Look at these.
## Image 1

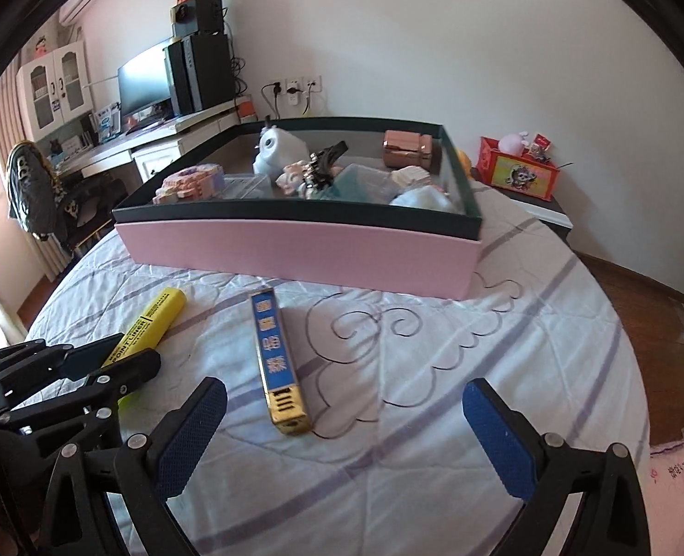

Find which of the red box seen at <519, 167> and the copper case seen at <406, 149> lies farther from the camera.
the red box
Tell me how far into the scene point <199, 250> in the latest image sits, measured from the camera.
about 7.2 inches
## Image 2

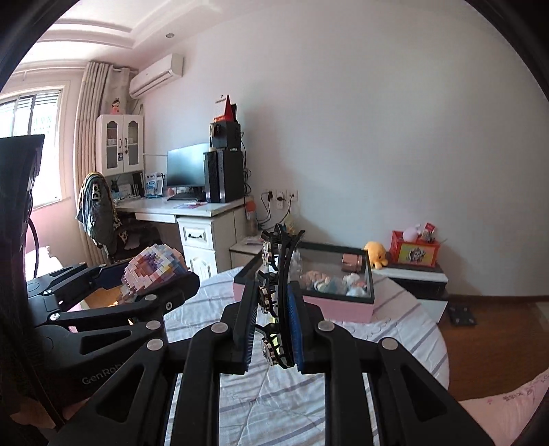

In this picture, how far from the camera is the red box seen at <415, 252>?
about 43.8 inches
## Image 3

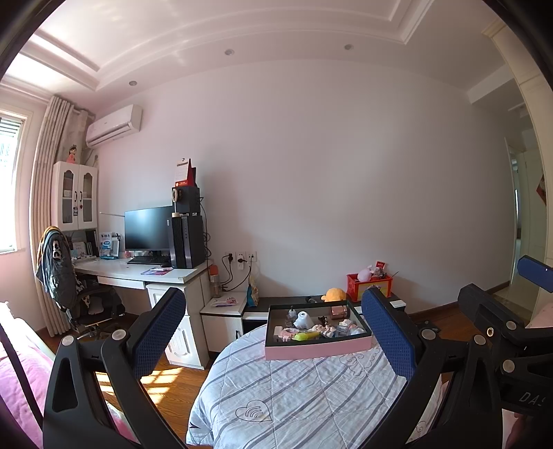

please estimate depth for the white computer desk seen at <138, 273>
about 49.3 inches
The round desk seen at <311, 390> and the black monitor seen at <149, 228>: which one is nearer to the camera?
the round desk
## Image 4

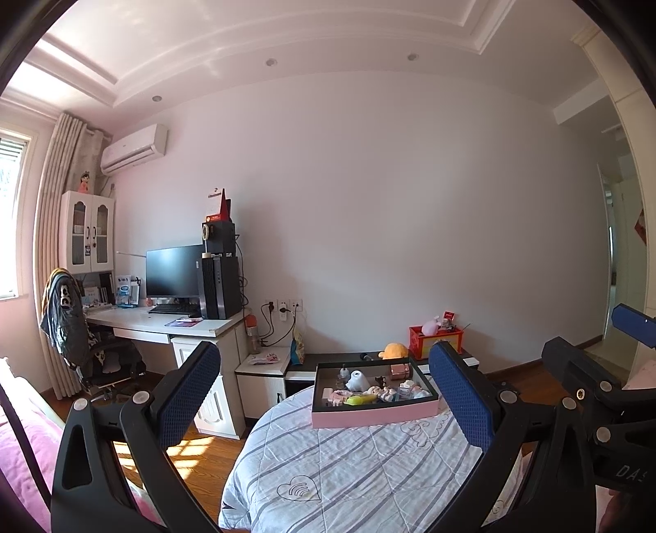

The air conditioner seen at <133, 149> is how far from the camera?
about 60.7 inches
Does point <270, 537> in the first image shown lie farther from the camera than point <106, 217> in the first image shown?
no
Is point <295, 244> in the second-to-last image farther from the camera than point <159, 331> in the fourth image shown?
yes
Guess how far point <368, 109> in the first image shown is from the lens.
about 43.3 inches
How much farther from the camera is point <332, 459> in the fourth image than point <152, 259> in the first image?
6.2 inches
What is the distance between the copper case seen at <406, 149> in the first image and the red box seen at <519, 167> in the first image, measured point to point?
about 36.7 inches
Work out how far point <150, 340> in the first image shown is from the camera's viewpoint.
about 5.5 inches
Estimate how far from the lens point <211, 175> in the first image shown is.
about 7.6 inches
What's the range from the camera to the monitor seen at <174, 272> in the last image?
about 61.0 inches
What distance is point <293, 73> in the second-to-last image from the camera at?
about 62.4 inches
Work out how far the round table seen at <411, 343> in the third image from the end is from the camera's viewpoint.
about 10.5 inches
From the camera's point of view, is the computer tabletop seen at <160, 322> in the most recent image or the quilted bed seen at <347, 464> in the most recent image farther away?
the computer tabletop
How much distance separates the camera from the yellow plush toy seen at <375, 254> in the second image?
about 45.1 inches
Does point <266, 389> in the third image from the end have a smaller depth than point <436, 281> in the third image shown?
yes
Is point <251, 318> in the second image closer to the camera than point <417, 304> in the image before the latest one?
yes
